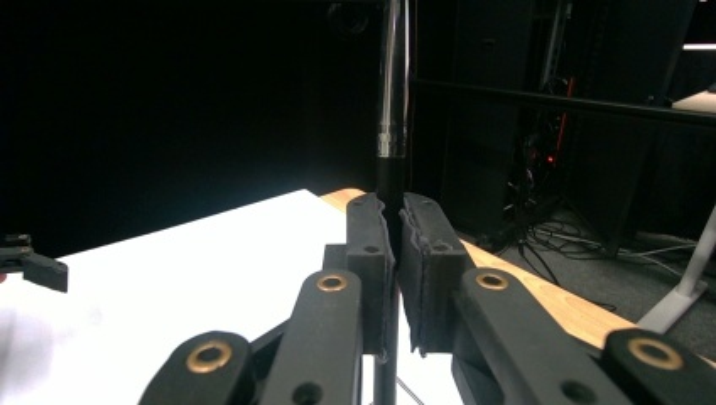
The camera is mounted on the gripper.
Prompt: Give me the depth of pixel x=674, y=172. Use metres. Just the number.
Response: 1.546

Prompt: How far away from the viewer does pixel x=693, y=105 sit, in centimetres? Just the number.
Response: 94.7

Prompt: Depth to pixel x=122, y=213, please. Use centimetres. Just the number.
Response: 81.3

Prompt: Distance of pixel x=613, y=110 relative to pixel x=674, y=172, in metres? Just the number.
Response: 0.997

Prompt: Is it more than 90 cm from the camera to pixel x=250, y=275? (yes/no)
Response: no

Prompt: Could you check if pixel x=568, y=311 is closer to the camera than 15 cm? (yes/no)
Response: no

